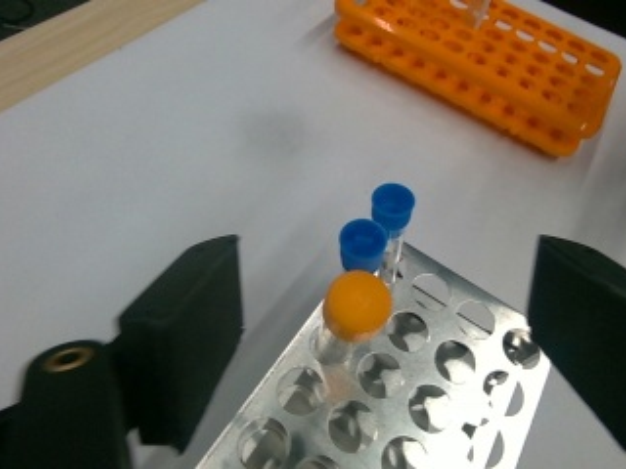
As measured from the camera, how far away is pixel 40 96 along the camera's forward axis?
1.086 ft

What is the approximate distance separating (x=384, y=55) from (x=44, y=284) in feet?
1.014

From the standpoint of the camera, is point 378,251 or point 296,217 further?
point 296,217

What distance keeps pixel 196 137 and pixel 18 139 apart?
0.387 ft

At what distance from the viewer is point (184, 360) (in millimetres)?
70

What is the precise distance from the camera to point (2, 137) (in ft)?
1.010

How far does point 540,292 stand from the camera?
3.48 inches

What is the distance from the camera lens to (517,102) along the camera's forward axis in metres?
0.325

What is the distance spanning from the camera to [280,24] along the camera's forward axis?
40.9 cm

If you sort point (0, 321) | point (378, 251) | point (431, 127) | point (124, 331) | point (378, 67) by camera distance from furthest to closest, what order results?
1. point (378, 67)
2. point (431, 127)
3. point (0, 321)
4. point (378, 251)
5. point (124, 331)

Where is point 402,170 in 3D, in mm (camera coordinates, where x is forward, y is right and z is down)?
(329, 70, -50)

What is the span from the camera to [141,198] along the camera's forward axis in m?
0.293

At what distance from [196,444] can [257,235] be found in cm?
12.7

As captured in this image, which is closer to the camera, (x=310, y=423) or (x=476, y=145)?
(x=310, y=423)

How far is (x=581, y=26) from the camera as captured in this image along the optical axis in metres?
0.467

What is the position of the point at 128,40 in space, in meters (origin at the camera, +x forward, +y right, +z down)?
(0.404, -0.171, -0.181)

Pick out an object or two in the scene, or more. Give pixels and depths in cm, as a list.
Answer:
- blue-capped tubes (376, 229): 14.6 cm
- metal rack (403, 411): 16.4 cm
- orange-capped tube (357, 303): 12.9 cm
- orange rack (480, 63): 34.5 cm

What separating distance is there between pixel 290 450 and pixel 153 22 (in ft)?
1.366
